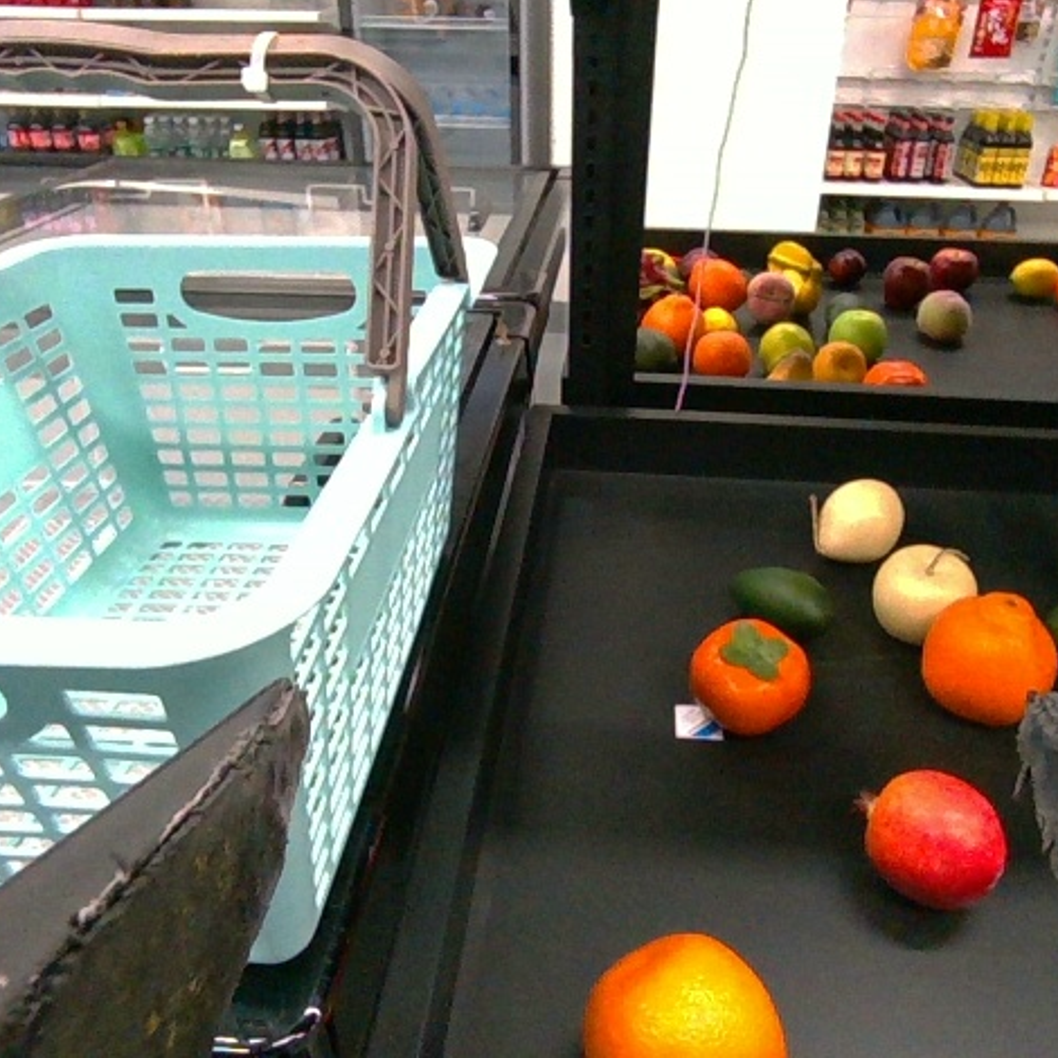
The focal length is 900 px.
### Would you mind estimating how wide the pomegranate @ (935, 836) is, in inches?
3.2 in

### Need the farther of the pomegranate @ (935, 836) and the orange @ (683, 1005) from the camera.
the pomegranate

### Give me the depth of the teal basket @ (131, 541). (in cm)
57.1 cm

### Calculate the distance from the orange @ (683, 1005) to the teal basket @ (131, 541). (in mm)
426 mm

